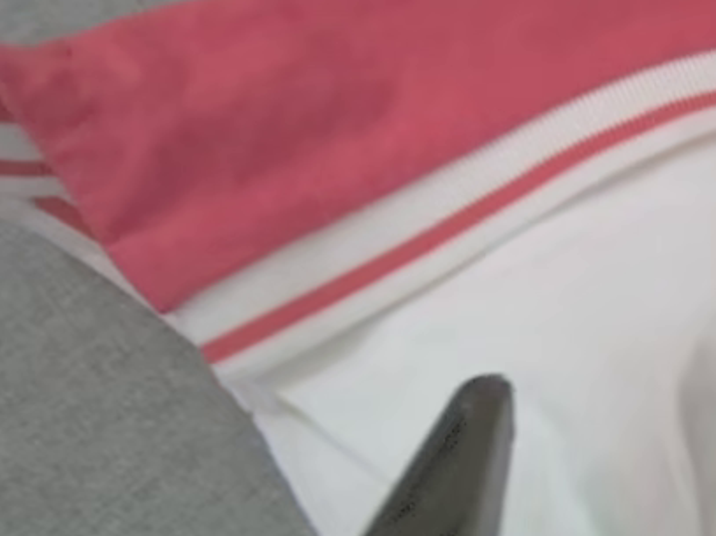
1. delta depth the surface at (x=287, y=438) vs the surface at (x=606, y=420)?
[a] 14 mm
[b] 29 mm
[b] 29 mm
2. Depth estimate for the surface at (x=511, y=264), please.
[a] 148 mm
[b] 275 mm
[a] 148 mm
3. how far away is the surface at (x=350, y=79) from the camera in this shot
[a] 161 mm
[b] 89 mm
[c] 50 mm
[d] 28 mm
[a] 161 mm
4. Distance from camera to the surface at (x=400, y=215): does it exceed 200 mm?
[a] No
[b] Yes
[a] No
